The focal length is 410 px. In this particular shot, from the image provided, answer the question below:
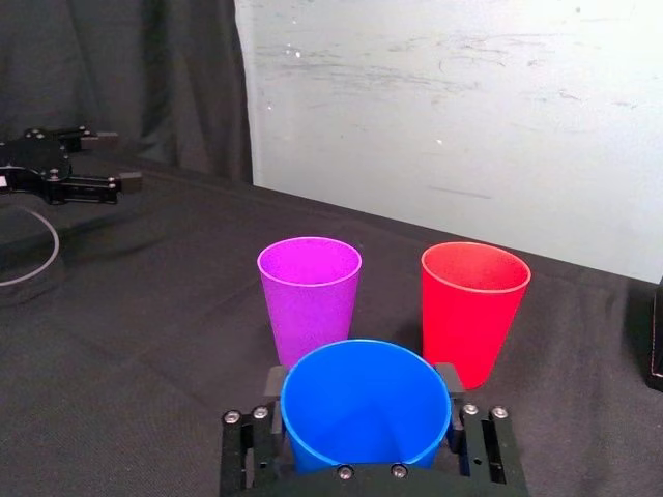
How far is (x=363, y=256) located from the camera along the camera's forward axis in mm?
432

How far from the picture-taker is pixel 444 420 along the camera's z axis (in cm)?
14.9

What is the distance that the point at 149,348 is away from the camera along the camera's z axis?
29.6 cm

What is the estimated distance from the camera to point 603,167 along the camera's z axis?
24.41 inches

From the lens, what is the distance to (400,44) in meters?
0.714

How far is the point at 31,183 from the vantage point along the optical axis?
338 mm

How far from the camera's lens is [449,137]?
730mm

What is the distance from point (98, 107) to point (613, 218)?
0.926 metres

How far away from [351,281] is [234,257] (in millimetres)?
221

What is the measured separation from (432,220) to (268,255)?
59.7 centimetres

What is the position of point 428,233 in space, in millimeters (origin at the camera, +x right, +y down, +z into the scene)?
(110, -26, 483)

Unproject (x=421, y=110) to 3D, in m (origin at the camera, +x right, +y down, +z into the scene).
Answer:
(0.155, -0.263, 0.738)

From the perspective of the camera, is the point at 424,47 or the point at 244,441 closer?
the point at 244,441

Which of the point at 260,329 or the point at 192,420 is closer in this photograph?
the point at 192,420

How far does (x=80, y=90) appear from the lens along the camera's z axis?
0.737 m

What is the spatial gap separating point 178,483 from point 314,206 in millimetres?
402

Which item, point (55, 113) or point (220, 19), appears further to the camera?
point (220, 19)

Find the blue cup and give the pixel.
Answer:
(363, 415)
